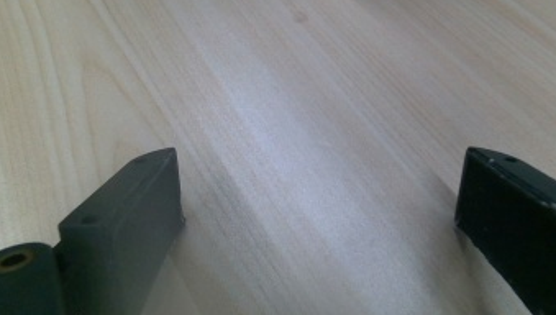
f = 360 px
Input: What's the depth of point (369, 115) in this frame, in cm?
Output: 11.8 cm.
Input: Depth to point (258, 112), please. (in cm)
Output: 12.0 cm.
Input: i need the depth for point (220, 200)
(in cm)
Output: 10.6 cm.
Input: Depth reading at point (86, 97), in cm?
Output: 12.6 cm.
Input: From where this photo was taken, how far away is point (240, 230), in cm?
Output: 10.2 cm.
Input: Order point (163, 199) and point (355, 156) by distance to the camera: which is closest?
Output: Point (163, 199).
